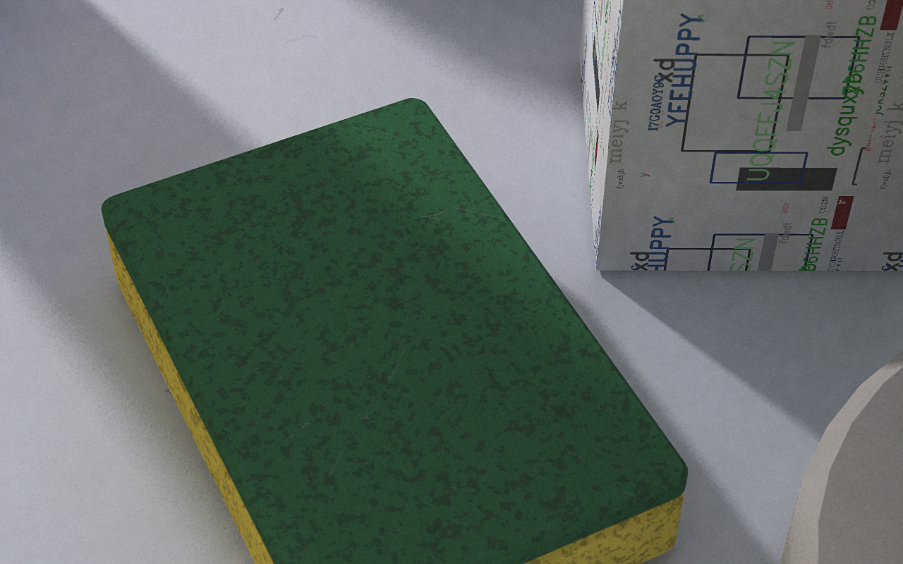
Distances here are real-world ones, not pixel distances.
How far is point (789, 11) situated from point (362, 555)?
12.6cm

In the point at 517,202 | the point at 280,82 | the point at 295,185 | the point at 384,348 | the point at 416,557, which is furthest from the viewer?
the point at 280,82

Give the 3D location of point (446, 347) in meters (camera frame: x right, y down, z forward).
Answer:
(-0.001, 0.012, 0.323)

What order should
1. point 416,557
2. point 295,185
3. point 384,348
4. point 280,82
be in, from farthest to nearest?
point 280,82
point 295,185
point 384,348
point 416,557

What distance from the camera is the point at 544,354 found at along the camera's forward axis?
322 millimetres

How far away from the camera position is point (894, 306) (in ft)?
1.19

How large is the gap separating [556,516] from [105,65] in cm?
18.0

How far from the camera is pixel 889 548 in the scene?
0.28 m

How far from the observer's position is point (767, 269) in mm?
368

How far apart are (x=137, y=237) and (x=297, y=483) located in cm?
6.9

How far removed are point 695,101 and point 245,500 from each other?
11.6 cm

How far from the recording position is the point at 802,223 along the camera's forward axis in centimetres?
35.8

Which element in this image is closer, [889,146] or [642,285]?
[889,146]

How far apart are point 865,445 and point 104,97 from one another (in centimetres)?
20.3

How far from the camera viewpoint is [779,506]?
1.079 ft

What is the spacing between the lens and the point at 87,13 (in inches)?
16.80

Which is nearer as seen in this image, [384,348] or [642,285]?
[384,348]

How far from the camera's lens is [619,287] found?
366 millimetres

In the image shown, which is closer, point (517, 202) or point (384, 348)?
point (384, 348)

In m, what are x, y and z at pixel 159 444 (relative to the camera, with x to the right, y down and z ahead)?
(-0.058, 0.032, 0.338)

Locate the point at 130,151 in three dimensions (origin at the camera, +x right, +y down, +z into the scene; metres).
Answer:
(-0.074, -0.030, 0.394)

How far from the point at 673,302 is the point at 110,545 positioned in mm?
127

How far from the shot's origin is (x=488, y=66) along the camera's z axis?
0.41 meters
